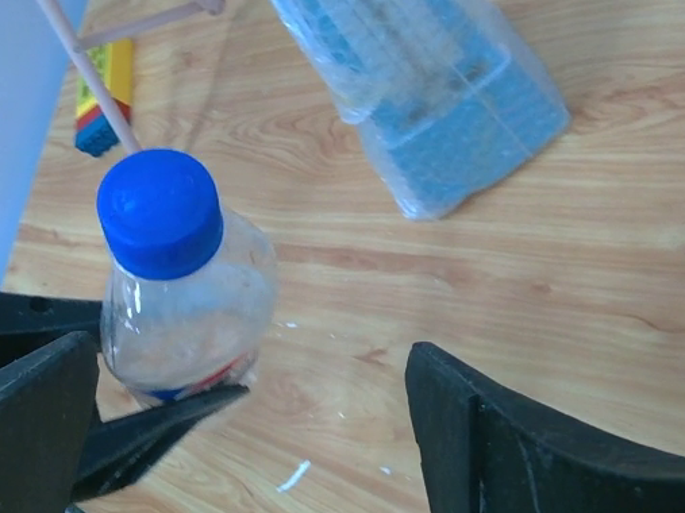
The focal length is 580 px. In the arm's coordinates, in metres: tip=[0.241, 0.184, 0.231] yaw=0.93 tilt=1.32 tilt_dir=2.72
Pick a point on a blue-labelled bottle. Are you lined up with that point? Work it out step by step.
Blue-labelled bottle: pixel (192, 284)
Going straight down, the gripper lands at: (531, 422)
Error right in the image ≈ -0.017 m
Error up in the image ≈ 0.019 m
Image right, in the arm's axes = (cos(yaw), sin(yaw)) = (cos(0.93), sin(0.93)) = (0.598, 0.802)
Image up, in the arm's axes = (-sin(yaw), cos(yaw)) = (-0.802, 0.598)
Move = error right · image right + error up · image up = -0.017 · (0.598, 0.802) + 0.019 · (-0.802, 0.598) = (-0.025, -0.002) m
Goal = tip + move = (0.241, 0.184) + (-0.025, -0.002) = (0.216, 0.182) m
Length of the move = √((-0.025)² + (-0.002)²) = 0.025 m
Lined up (within 0.02 m)? 0.025 ≥ 0.02, so no
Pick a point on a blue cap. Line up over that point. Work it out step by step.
Blue cap: pixel (157, 200)
Going straight down, the gripper lands at: (531, 422)
Error right in the image ≈ -0.003 m
Error up in the image ≈ 0.031 m
Image right, in the arm's axes = (cos(yaw), sin(yaw)) = (cos(0.93), sin(0.93)) = (0.598, 0.802)
Image up, in the arm's axes = (-sin(yaw), cos(yaw)) = (-0.802, 0.598)
Move = error right · image right + error up · image up = -0.003 · (0.598, 0.802) + 0.031 · (-0.802, 0.598) = (-0.027, 0.016) m
Goal = tip + move = (0.241, 0.184) + (-0.027, 0.016) = (0.214, 0.200) m
Length of the move = √((-0.027)² + 0.016²) = 0.031 m
Lined up before moving (within 0.02 m)? 0.031 ≥ 0.02, so no
